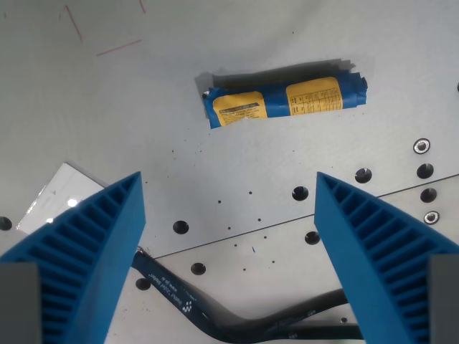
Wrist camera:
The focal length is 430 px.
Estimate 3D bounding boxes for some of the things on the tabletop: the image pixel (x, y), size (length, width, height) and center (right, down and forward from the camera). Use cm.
- blue cylindrical roll: [223, 107]; [15.1, 3.5, 3.4]; [5.3, -7.3, 42.0] cm

